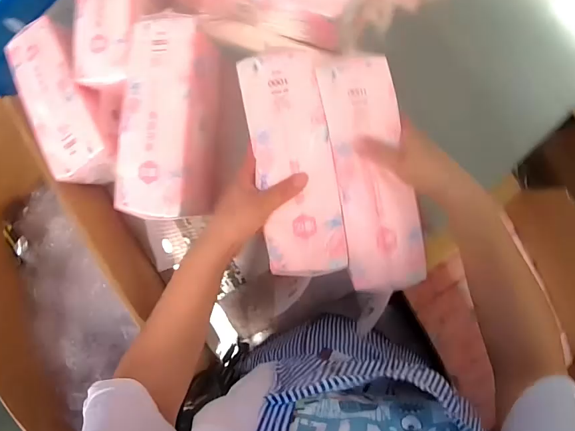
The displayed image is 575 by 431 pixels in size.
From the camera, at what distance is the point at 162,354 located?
1.228 ft

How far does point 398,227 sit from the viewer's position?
0.440 m

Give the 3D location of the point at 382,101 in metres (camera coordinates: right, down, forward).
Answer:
(0.108, -0.124, 0.434)

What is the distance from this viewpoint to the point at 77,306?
739 mm

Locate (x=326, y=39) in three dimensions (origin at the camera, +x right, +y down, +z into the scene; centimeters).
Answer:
(5.5, -22.7, 49.6)

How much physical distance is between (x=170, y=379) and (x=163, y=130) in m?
0.283

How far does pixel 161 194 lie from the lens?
1.513 ft

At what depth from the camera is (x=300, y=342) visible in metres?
0.500

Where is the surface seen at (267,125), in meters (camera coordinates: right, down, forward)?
(-0.022, -0.100, 0.448)

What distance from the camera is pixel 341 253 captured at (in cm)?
44.7

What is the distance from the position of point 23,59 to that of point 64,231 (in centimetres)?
42.2

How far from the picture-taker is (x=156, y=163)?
1.514ft

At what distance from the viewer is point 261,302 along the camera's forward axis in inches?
23.09

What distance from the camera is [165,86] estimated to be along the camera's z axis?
0.456m

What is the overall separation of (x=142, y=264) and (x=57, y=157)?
19.3 cm
